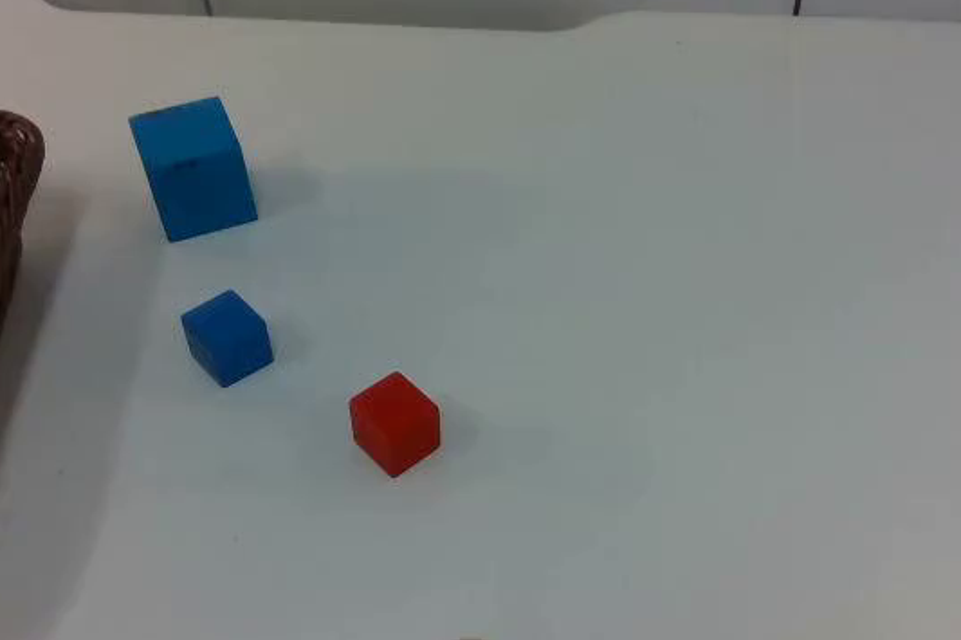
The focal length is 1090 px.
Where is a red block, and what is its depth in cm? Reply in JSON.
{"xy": [393, 422], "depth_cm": 47.4}
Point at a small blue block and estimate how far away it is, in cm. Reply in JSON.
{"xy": [228, 338], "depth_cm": 51.1}
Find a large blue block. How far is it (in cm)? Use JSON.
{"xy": [193, 166], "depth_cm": 56.9}
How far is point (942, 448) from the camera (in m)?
0.488
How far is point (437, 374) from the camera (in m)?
0.528
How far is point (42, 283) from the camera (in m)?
0.579
